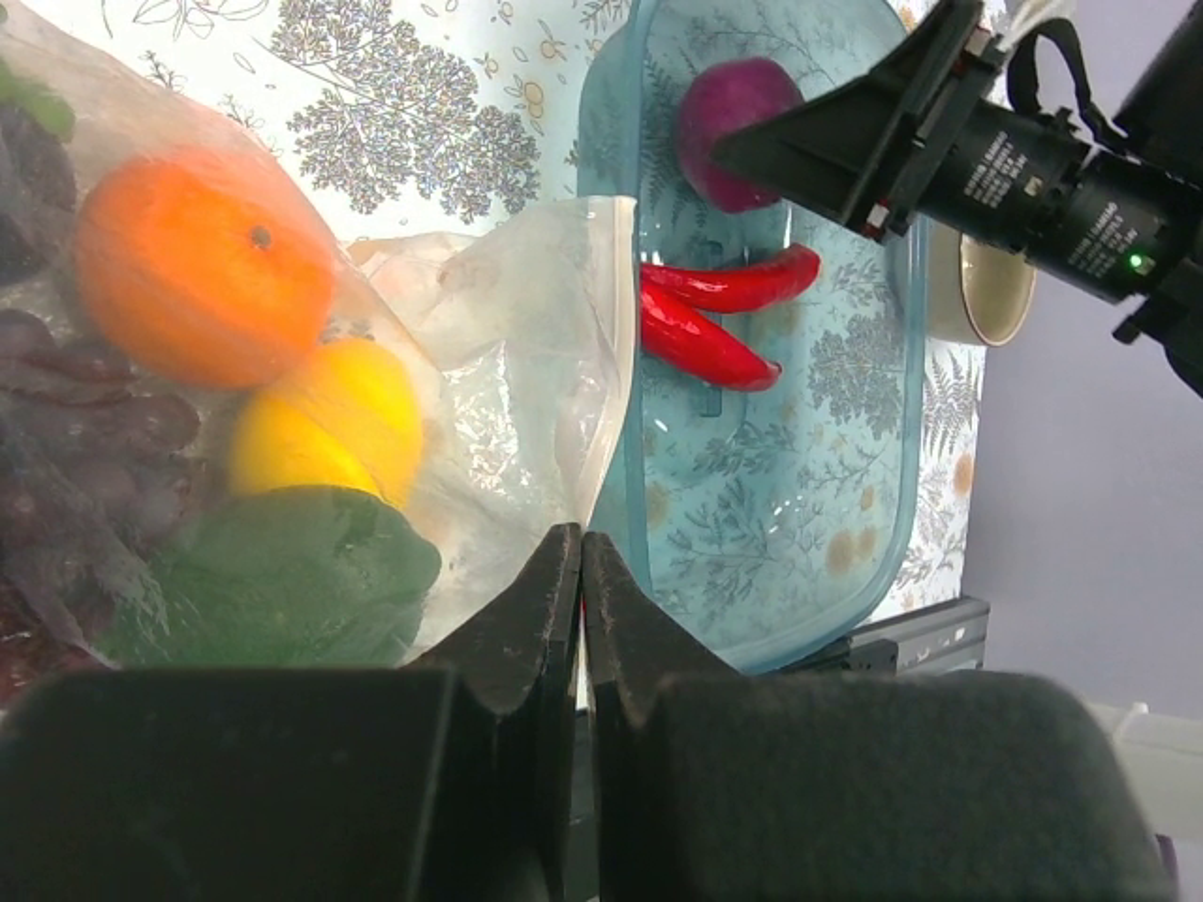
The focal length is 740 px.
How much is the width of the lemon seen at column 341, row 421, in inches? ~2.5 inches
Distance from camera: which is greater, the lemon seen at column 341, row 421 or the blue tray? the blue tray
